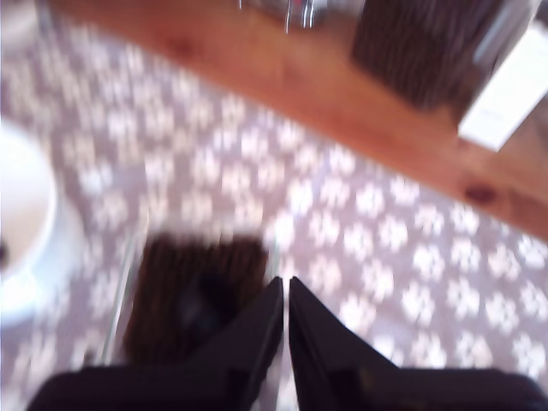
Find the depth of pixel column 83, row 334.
Approx. 32.3 centimeters.
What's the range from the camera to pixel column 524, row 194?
Approx. 44.7 centimeters.
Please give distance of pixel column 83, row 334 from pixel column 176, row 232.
Approx. 11.3 centimeters.
